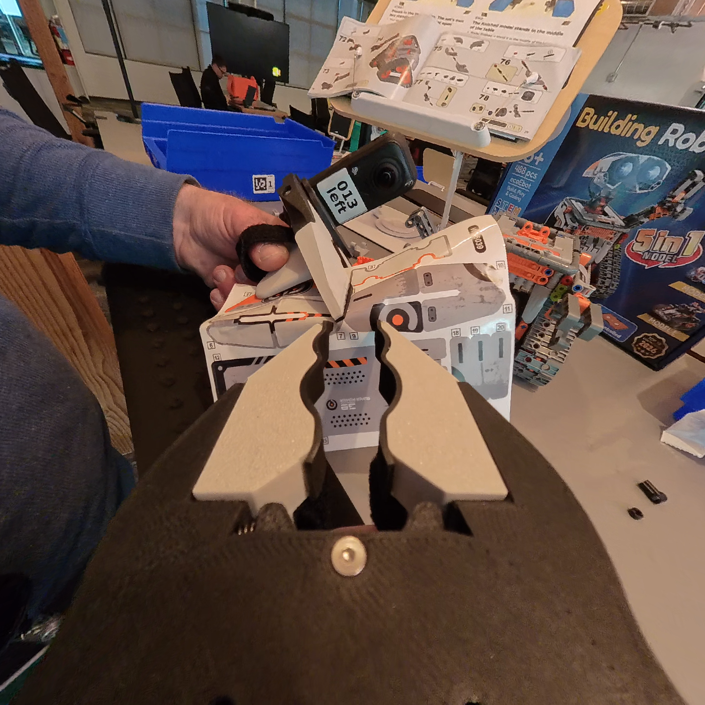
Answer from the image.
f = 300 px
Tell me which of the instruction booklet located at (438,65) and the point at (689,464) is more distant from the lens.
The instruction booklet located at (438,65)

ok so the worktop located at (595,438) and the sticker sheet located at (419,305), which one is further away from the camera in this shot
The worktop

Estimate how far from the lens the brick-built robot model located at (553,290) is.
26 centimetres

